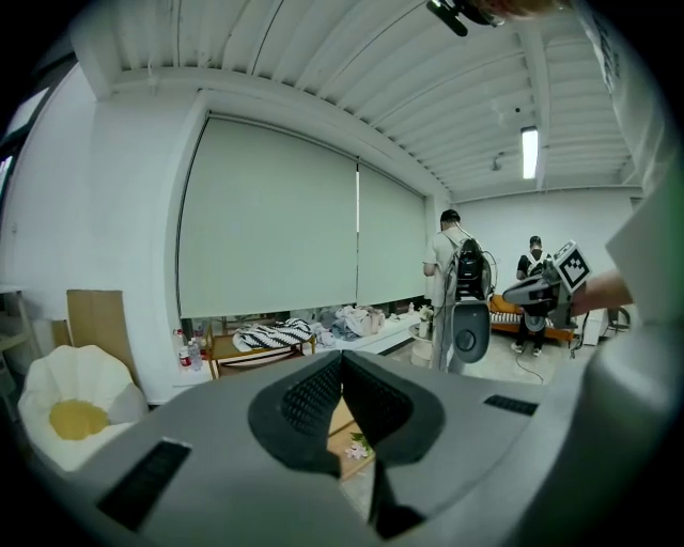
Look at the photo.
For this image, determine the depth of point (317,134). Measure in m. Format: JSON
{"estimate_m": 1.41}
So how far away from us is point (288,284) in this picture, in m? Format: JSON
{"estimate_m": 1.43}
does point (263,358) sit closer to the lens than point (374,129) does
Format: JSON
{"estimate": true}
